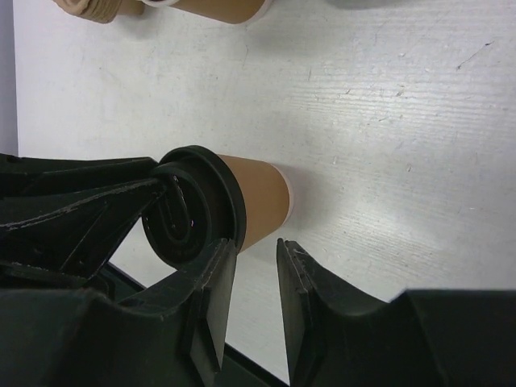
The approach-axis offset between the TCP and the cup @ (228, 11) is 18.4 cm.
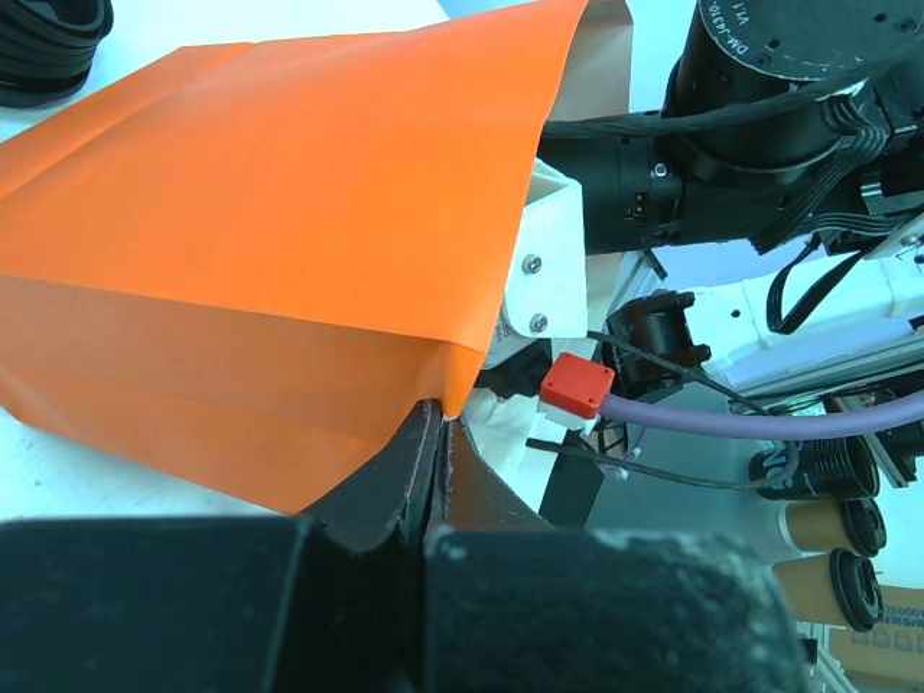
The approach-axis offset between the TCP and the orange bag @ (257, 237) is 4.6 cm.
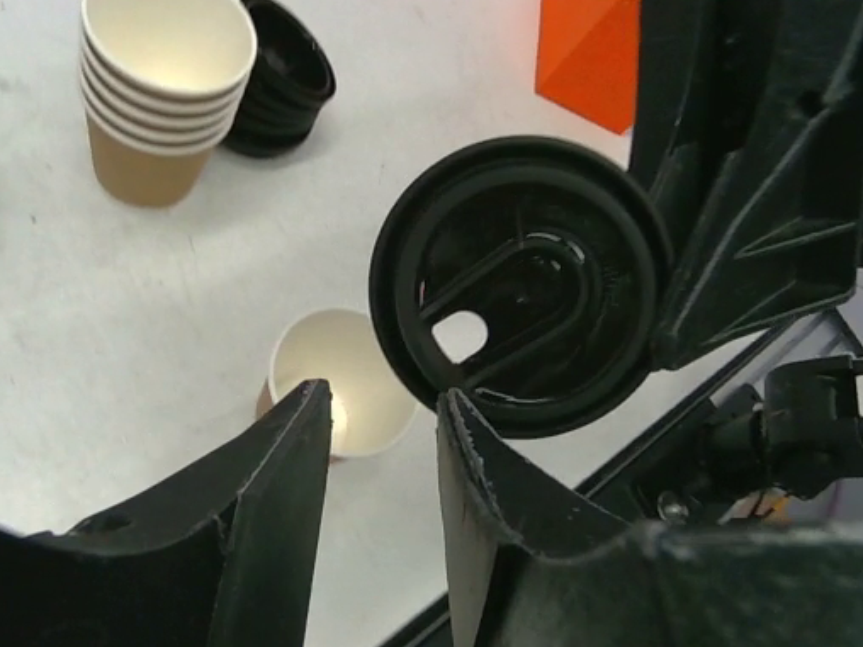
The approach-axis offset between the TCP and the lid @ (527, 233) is 6.1 cm.
